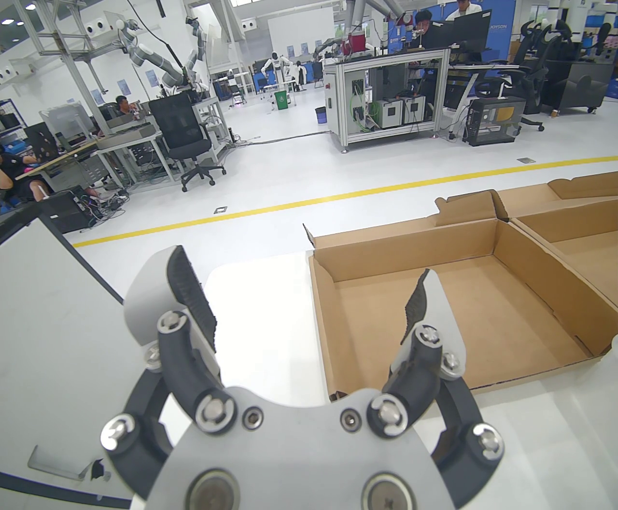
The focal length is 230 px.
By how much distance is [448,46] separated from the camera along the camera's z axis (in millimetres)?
2196

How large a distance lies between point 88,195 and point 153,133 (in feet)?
3.756

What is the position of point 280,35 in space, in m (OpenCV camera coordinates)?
(-0.487, -5.431, 5.327)

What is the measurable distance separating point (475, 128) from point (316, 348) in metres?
3.197

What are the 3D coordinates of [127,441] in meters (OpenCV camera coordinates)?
(-0.049, 0.052, 0.061)

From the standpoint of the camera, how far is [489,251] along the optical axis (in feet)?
1.265

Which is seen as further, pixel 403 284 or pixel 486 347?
pixel 403 284

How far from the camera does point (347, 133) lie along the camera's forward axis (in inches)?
112.40

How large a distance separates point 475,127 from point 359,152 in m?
1.265

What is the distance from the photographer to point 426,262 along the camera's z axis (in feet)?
1.293

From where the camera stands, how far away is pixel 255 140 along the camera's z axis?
3943 mm

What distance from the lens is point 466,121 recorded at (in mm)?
2467

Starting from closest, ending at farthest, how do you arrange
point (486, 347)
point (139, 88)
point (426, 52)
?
point (486, 347), point (426, 52), point (139, 88)

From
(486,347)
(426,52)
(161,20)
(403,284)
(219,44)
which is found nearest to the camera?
(486,347)

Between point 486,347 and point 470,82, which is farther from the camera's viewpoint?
point 470,82

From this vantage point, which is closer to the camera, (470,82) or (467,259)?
(467,259)

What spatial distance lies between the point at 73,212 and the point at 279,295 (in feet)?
11.176

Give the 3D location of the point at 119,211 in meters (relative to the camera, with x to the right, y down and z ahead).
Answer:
(-2.262, -0.580, 2.797)

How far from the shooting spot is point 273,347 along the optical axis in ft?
1.128

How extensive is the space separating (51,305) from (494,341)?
717 mm

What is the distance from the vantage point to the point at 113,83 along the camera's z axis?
349.8 centimetres

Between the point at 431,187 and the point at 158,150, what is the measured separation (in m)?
3.218

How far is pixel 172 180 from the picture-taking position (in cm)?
309.3
